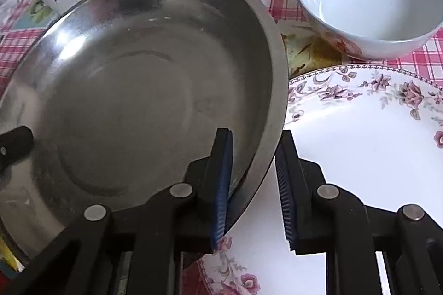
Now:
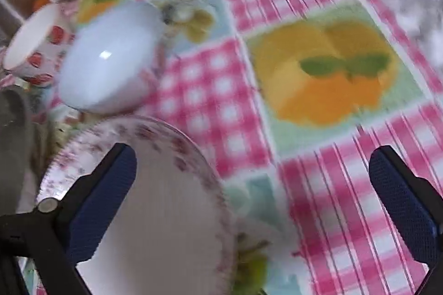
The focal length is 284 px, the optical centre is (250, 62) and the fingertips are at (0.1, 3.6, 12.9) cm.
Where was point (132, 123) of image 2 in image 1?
[398, 78]
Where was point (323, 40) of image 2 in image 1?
out of view
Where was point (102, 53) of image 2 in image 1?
out of view
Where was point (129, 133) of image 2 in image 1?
[391, 89]
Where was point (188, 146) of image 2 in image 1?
out of view
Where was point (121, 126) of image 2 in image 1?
[381, 77]
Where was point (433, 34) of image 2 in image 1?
out of view
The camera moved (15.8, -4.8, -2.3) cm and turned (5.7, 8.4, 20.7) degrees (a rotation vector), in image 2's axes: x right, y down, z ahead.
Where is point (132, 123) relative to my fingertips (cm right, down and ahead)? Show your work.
In image 1: (398, 78)
Lens distortion: too large to triangulate
Estimated depth ≈ 19.4 cm
Right of the camera ≈ -8.7 cm
Down from the camera ≈ 4.5 cm
From the fingertips = (right, down, depth) − fingertips = (-8.7, 4.5, 19.4) − (0.1, 3.6, 12.9) = (-8.8, 0.9, 6.5) cm
Between the fingers? no
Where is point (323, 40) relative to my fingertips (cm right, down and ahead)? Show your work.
In image 1: out of view, so can't triangulate
Estimated depth ≈ 22.5 cm
Right of the camera ≈ 6.0 cm
Down from the camera ≈ -1.8 cm
From the fingertips = (right, down, depth) − fingertips = (6.0, -1.8, 22.5) − (0.1, 3.6, 12.9) = (5.9, -5.4, 9.6) cm
Between the fingers? no
